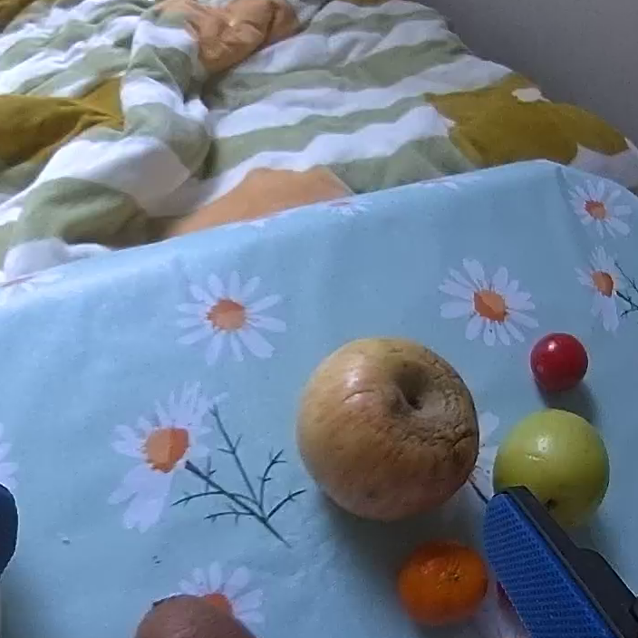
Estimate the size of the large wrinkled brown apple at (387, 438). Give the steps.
Actual span ≈ 6.8 cm
Edge pixels: (387, 338), (387, 520)
Apparent span = 520 - 338 = 182 px
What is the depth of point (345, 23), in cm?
80.2
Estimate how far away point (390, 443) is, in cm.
18.1
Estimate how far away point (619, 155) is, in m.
0.511
